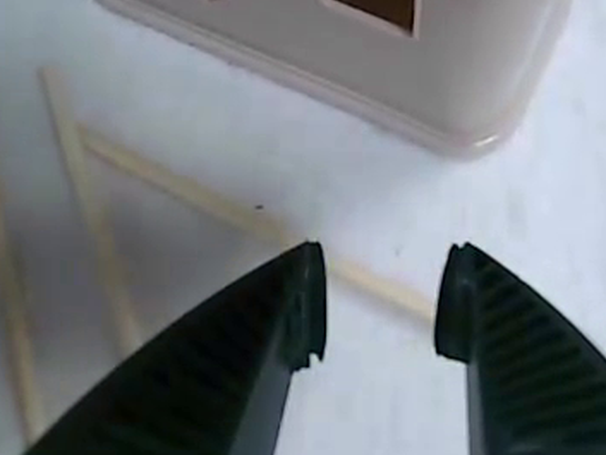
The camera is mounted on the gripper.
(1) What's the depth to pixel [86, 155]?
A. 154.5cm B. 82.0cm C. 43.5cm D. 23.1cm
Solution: D
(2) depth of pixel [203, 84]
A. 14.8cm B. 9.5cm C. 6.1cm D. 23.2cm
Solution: D
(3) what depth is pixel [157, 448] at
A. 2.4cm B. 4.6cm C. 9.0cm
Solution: C
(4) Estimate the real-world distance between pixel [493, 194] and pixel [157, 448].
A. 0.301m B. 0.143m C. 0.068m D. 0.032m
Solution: B
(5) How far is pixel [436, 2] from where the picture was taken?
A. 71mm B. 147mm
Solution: B
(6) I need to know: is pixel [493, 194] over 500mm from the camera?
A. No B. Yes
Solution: A
